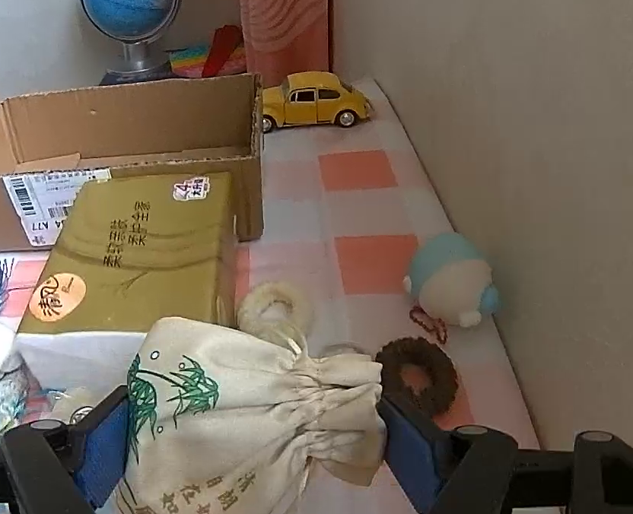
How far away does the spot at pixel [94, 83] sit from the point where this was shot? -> 1.296 m.
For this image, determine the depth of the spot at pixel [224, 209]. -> 0.304 m.
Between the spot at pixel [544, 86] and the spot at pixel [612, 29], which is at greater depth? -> The spot at pixel [544, 86].
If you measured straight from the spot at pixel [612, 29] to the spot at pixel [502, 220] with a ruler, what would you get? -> 0.142 m.
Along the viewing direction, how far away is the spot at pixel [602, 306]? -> 0.209 m.
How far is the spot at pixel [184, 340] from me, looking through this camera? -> 0.131 m.
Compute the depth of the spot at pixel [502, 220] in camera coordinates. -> 0.308 m.
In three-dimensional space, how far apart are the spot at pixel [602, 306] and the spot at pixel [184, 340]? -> 0.168 m.
